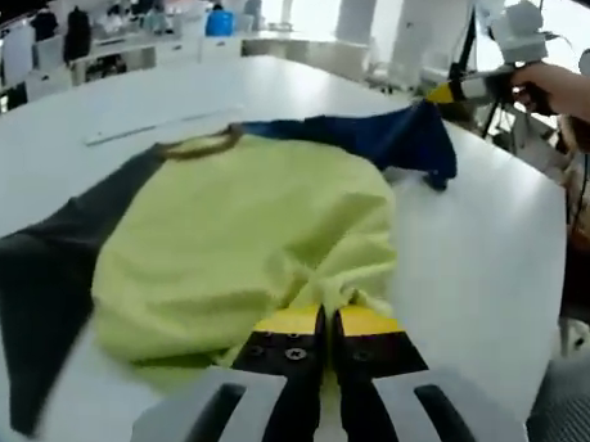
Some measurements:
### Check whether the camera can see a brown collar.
Yes.

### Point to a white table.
column 489, row 247

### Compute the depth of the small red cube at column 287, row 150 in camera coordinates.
I don't see the small red cube anywhere in the frame.

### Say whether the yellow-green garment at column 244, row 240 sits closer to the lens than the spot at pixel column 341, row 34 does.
Yes.

